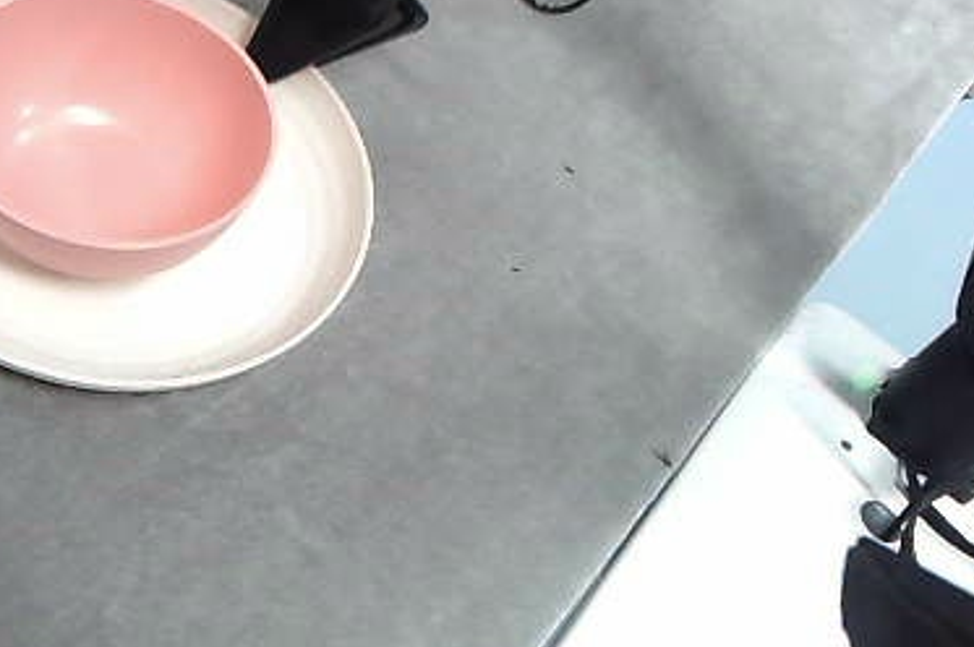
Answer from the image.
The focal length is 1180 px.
Q: whats the distance gripper tips -> the bowl located at (105, 134)
(in metres)
A: roughly 0.391 metres
Q: Is the plate located at (210, 306) left or right of the gripper, and by how much in metres?
A: About 0.077 metres left.
Q: Is the plate located at (210, 306) beyond where the jaws end up after a 0.2 metres advance along their pointing direction?
A: yes
